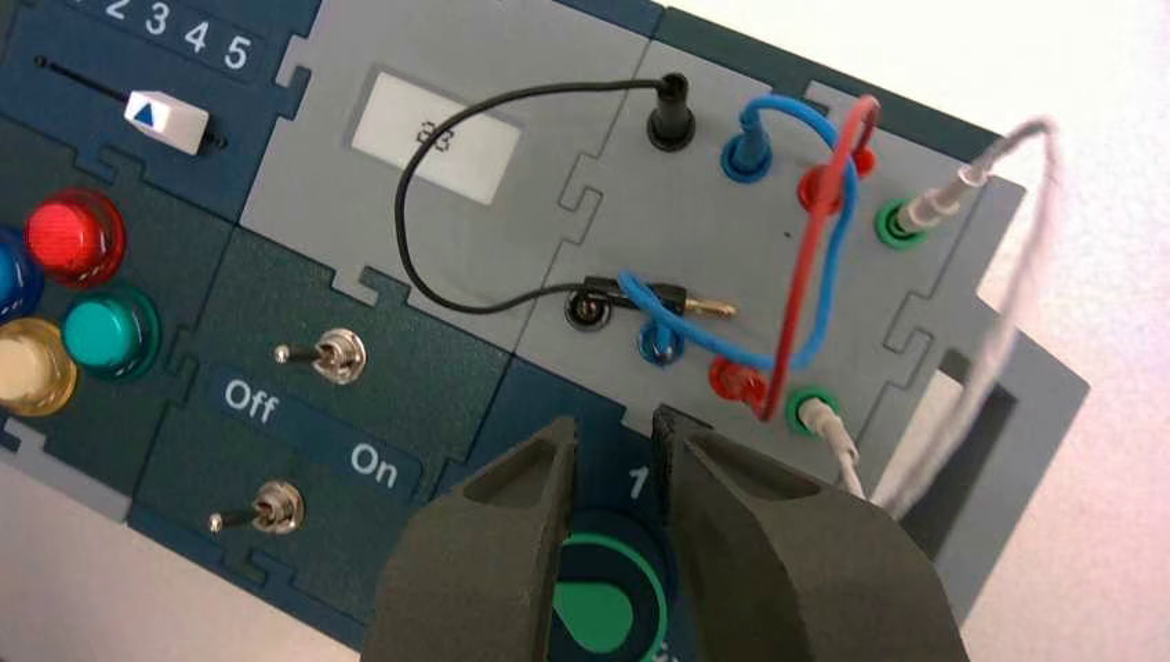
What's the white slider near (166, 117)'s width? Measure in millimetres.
14mm
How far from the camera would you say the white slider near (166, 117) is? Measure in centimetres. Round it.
17cm
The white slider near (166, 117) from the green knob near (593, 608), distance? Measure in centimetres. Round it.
19cm
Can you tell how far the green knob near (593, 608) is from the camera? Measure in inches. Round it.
6in
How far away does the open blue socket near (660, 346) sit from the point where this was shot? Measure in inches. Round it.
7in
